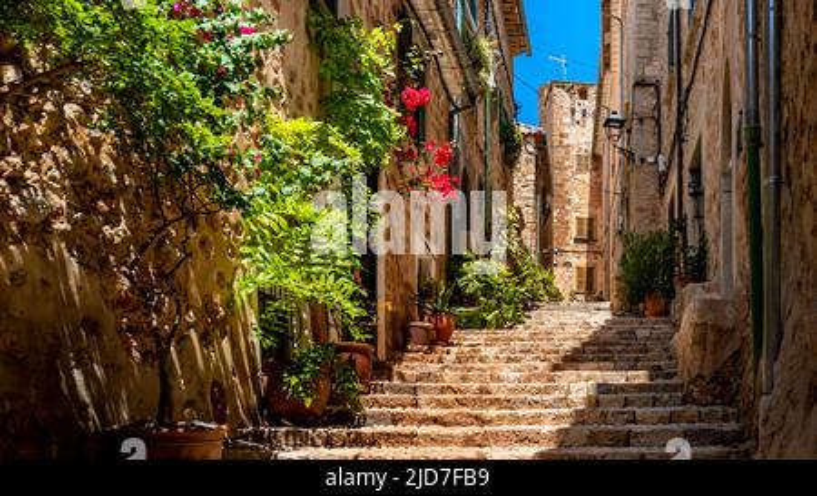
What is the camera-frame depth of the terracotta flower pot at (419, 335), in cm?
1167.2
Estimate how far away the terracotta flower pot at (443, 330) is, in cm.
1212.5
